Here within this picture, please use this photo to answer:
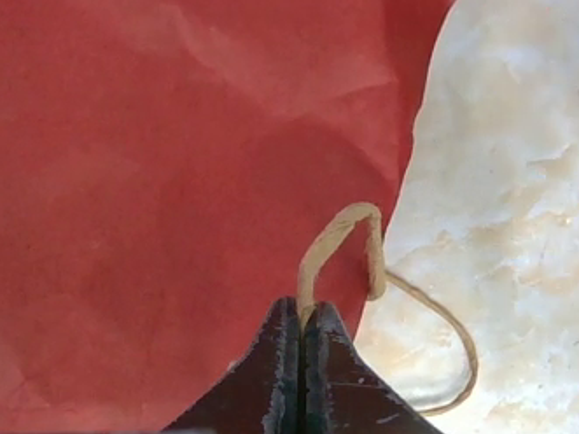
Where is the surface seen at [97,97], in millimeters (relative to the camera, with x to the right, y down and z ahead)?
(-91, -56, 325)

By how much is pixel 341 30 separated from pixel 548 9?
107 millimetres

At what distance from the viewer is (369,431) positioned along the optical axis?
84 millimetres

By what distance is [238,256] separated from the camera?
33.4cm

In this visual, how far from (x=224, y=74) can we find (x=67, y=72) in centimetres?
7.3

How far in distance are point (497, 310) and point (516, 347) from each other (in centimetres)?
2.2

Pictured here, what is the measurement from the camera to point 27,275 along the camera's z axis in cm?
32.4

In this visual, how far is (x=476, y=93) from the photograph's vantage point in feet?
1.12

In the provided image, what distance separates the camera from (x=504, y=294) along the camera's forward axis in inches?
13.56

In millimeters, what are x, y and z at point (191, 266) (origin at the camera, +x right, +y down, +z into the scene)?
(-47, 24, 332)

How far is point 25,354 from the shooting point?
325 mm

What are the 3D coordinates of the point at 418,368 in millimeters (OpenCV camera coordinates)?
(65, 77, 343)

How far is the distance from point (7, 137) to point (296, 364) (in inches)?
9.95

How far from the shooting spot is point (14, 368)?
0.32 metres

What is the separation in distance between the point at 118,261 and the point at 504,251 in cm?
19.2

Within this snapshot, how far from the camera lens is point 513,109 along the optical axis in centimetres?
34.3

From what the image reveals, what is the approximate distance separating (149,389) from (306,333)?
0.22 metres

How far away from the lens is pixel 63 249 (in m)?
0.33
